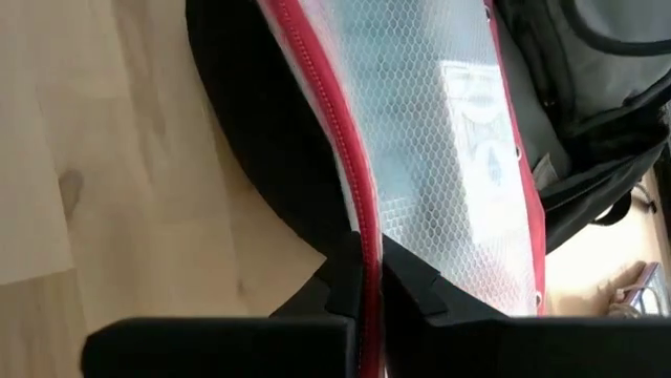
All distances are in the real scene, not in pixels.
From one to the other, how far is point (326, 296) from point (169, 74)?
21.4 cm

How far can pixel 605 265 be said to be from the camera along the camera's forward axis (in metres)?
0.418

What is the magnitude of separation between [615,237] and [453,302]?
1.657 ft

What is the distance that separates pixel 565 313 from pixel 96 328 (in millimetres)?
439

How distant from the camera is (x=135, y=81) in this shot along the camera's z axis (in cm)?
21.2

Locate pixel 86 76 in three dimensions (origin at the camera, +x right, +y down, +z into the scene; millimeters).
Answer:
(-150, -68, 201)

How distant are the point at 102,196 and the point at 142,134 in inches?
1.73

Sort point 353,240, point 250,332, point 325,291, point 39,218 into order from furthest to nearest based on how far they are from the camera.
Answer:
point 39,218, point 353,240, point 325,291, point 250,332

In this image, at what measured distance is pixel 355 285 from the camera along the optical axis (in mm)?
69

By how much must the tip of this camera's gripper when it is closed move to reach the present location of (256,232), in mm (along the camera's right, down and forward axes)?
(-66, 11, 126)

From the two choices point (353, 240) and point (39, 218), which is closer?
point (353, 240)

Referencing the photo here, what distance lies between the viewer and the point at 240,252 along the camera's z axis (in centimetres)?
22.9

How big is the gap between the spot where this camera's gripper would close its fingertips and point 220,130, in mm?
163

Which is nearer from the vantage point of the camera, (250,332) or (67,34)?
(250,332)

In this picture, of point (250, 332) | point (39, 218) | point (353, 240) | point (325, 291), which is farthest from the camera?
point (39, 218)

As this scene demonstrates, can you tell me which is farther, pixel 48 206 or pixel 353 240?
pixel 48 206

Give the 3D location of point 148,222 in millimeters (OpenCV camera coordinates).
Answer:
(-115, 20, 207)

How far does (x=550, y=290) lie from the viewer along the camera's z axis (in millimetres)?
368

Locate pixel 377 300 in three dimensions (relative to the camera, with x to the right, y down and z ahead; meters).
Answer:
(0.010, 0.028, 0.084)

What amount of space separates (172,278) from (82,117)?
0.360 ft

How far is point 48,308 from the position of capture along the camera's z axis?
18.2cm

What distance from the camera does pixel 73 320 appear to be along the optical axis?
0.612 ft

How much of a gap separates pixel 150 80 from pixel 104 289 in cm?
13.0

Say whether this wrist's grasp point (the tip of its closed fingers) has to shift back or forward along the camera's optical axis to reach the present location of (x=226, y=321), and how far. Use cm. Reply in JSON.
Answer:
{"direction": "back", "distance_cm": 7.3}

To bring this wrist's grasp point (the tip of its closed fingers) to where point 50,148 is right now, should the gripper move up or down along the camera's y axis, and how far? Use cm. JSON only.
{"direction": "up", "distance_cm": 4.2}

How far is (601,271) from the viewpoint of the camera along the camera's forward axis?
16.27 inches

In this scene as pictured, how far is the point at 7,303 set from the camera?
176 mm
